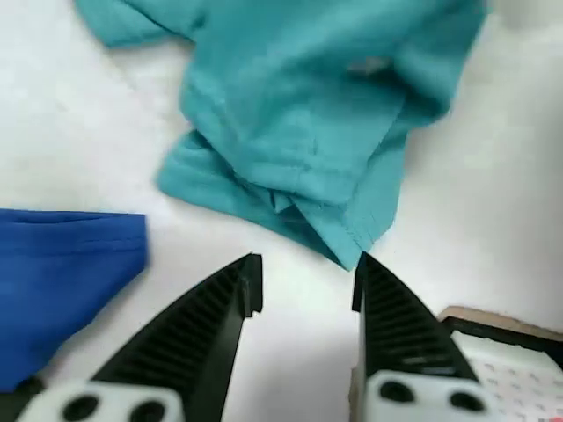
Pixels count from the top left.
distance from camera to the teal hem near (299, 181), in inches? It's 6.7 inches away.
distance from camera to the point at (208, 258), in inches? It's 8.5 inches away.
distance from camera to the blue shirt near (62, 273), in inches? It's 8.6 inches away.
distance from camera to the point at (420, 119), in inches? It's 6.7 inches away.
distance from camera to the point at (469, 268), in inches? It's 7.9 inches away.
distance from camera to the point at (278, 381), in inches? It's 9.1 inches away.
